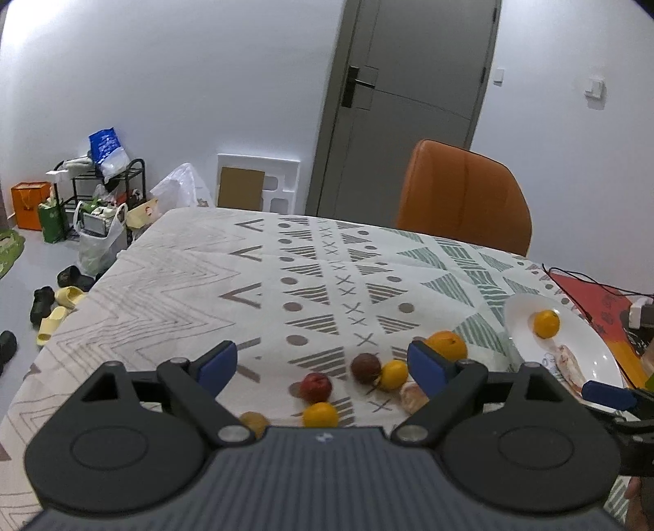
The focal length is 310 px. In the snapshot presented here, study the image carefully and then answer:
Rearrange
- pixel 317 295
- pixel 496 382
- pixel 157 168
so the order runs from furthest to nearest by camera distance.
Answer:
1. pixel 157 168
2. pixel 317 295
3. pixel 496 382

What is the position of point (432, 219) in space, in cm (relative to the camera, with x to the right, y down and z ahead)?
(26.9, -13.3, 71.7)

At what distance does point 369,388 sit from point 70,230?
2163mm

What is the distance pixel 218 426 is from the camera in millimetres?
61

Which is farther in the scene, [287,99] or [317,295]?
[287,99]

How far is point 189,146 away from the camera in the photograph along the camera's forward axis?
4.800 ft

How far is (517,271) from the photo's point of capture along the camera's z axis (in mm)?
480

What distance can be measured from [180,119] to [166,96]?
168mm

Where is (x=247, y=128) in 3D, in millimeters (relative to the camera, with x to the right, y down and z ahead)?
(-405, -770, 1451)

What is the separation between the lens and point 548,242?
0.968 meters

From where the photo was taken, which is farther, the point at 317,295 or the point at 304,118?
the point at 304,118

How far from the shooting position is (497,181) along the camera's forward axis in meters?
0.754

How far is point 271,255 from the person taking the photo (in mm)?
373

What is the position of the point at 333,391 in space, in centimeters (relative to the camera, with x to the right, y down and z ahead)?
(0.7, 9.4, 22.6)

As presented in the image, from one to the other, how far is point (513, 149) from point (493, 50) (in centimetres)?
69.6

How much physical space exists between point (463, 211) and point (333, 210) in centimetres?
103.3

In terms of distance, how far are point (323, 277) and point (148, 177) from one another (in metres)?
1.667

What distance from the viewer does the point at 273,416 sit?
0.650 feet

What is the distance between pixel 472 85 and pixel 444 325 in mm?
1695

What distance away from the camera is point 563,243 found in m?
0.886

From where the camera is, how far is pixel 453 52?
4.087 ft

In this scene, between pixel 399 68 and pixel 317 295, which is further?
pixel 399 68

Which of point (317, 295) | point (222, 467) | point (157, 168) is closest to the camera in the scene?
point (222, 467)
